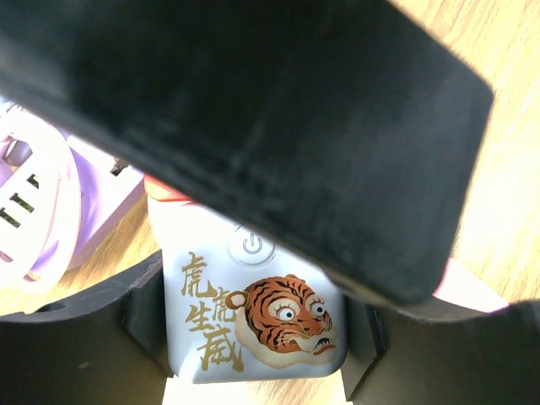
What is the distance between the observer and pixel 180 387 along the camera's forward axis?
0.543 ft

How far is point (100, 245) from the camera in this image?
0.592 ft

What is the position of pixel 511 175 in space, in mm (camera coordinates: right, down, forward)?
(124, -16, 169)

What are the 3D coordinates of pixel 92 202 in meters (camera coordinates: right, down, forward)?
(-0.084, -0.002, 0.154)

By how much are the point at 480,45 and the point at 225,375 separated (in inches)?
8.24

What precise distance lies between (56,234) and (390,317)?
0.497ft

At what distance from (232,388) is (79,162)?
13.3cm

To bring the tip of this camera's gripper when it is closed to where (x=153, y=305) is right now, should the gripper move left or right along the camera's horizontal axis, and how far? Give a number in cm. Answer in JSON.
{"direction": "left", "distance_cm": 3.0}

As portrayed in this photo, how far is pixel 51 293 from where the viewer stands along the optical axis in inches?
6.99

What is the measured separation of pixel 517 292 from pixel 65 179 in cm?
22.4

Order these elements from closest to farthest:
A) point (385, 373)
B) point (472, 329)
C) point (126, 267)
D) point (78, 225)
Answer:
1. point (472, 329)
2. point (385, 373)
3. point (78, 225)
4. point (126, 267)

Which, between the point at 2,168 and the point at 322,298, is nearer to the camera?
the point at 322,298

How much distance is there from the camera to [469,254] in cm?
16.5

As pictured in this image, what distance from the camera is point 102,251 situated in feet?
0.59

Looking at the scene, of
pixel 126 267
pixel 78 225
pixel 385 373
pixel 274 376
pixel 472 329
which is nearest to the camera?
pixel 472 329

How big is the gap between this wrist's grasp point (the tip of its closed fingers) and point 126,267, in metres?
0.08

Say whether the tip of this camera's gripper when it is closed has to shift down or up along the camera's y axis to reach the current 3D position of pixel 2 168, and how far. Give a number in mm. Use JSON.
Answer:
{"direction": "up", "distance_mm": 35}

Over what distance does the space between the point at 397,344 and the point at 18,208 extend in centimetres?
17.2

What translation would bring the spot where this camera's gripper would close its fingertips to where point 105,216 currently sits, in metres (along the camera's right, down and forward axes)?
(-0.071, -0.012, 0.003)

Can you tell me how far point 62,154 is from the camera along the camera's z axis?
15.5 centimetres

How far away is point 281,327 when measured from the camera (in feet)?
0.32

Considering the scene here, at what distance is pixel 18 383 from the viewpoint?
52 mm

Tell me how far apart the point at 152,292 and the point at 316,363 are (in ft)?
0.17

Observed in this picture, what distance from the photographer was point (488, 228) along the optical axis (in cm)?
16.6

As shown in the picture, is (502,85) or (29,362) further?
(502,85)

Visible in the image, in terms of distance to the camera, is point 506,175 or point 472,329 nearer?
point 472,329

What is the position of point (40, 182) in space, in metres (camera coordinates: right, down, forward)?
(-0.109, -0.012, 0.155)
